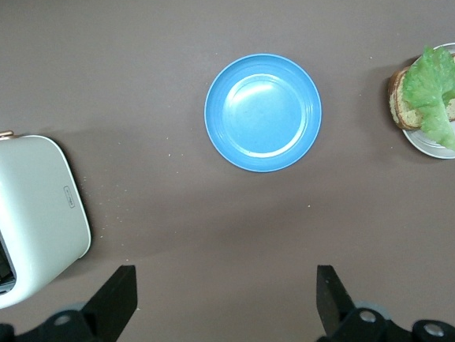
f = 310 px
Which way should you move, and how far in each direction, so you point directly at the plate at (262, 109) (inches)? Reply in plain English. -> Move 1.5 inches to the right and 4.3 inches up to align with the plate at (262, 109).
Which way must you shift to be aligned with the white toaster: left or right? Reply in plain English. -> Left, no doubt.
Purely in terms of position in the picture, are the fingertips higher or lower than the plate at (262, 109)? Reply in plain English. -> The fingertips are lower in the picture.
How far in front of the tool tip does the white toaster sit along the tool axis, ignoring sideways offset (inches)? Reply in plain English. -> 10.1 inches ahead.
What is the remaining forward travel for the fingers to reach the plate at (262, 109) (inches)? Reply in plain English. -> 14.8 inches from the fingertips.
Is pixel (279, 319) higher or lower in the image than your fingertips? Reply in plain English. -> In the image, pixel (279, 319) appears lower than the fingertips.
